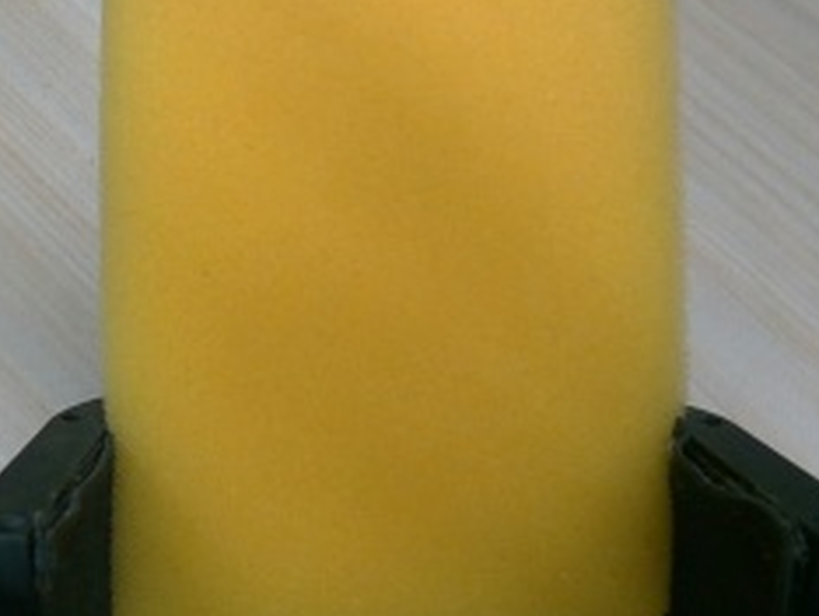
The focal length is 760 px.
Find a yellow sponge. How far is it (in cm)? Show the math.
Pixel: (393, 197)
Edge pixels: (106, 323), (680, 323)
Apparent size = 680 - 106 = 574 px
Real size ≈ 6.7 cm
Distance from the camera = focal length · real size / apparent size = 760 · 6.7 / 574 = 8.9 cm
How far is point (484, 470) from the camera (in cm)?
8.8
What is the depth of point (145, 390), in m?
0.09
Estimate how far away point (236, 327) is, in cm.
8.8
